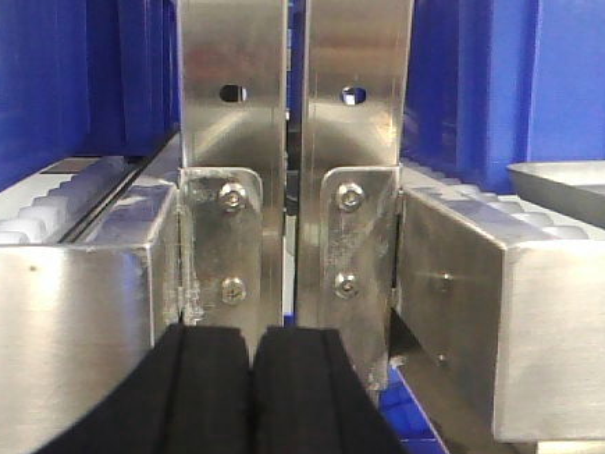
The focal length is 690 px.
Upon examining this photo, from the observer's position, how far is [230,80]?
30.2cm

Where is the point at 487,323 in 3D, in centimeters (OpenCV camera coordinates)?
(6.0, 3.2, 23.4)

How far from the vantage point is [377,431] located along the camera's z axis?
0.086 meters

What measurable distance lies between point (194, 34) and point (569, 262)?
0.180 metres

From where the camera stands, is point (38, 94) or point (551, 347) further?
point (38, 94)

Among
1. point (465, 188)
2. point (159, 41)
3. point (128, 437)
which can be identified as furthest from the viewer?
point (159, 41)

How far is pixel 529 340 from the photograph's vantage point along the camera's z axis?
0.227 metres

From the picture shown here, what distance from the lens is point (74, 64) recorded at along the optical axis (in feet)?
1.923

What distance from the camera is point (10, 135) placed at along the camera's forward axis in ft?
1.360

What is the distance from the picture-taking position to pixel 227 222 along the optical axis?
1.050 feet

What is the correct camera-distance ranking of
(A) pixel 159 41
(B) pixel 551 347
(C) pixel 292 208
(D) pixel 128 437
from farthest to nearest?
1. (A) pixel 159 41
2. (C) pixel 292 208
3. (B) pixel 551 347
4. (D) pixel 128 437

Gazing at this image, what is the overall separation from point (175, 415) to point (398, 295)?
0.903 feet

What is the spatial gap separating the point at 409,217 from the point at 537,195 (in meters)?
0.170

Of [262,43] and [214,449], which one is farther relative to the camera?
[262,43]

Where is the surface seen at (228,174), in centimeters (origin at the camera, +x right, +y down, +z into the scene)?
(-3.4, -2.4, 31.5)

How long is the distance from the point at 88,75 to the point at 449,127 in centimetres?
35.9

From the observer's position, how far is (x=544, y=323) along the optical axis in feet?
0.743

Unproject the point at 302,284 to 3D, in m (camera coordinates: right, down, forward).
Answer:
(0.000, 0.029, 0.344)

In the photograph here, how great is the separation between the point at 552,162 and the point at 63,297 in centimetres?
38.1

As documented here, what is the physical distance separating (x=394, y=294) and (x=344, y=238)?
0.043 m

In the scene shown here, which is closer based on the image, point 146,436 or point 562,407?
point 146,436

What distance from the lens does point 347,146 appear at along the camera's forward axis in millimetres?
318

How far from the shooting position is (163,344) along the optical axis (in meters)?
0.103
